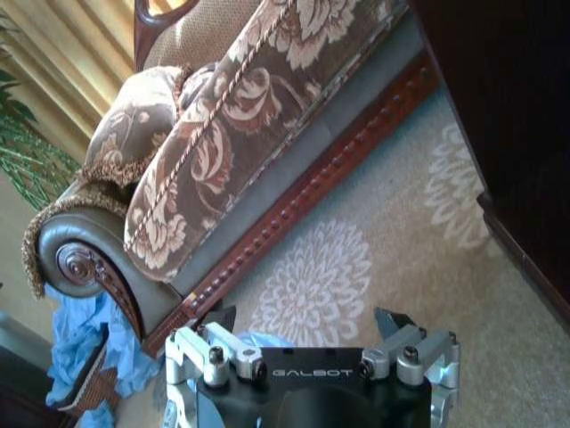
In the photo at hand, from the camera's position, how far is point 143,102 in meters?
1.00

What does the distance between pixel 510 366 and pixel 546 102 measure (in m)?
0.29

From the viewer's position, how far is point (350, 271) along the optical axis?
0.75 m

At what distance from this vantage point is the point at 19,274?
2076 mm

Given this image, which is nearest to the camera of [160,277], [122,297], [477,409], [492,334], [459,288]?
[477,409]

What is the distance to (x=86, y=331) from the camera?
1416mm

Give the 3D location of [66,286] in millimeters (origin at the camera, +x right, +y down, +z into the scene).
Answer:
(-753, 173, 980)

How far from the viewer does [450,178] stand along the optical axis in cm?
67.1

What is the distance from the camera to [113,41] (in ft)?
7.38

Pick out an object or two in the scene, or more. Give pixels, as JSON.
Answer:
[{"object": "bag", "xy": [266, 341]}]

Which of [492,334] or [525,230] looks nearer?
[525,230]

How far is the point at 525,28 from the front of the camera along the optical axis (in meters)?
0.38

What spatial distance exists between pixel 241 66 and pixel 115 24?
2126 millimetres

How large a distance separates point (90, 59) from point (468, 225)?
9.054 feet

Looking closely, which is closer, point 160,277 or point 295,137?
point 295,137

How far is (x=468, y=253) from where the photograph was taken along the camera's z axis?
548 mm

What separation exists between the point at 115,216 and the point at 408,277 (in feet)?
2.89

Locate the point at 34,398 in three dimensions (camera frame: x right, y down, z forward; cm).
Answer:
(-153.9, 81.5, 175.4)
